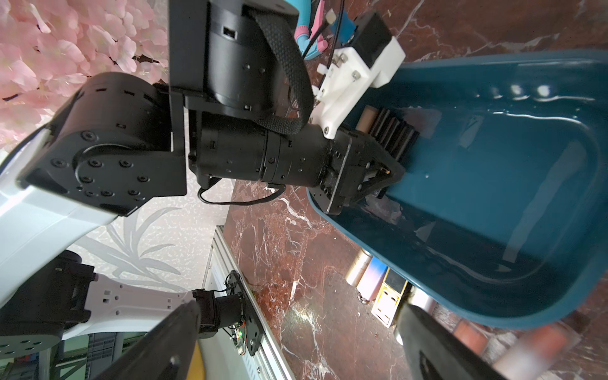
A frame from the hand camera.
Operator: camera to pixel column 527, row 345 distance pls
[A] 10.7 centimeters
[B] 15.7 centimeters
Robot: [B] 15.7 centimeters
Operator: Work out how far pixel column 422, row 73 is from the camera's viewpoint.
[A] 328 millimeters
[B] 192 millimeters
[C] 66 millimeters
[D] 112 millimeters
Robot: [B] 192 millimeters
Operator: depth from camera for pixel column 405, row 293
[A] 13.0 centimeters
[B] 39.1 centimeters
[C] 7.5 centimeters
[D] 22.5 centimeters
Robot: [D] 22.5 centimeters
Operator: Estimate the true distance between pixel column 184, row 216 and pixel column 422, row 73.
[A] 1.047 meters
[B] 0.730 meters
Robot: [B] 0.730 meters
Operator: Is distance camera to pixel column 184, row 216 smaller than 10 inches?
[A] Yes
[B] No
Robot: [B] No
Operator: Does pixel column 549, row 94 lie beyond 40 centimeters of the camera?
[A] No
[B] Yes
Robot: [A] No
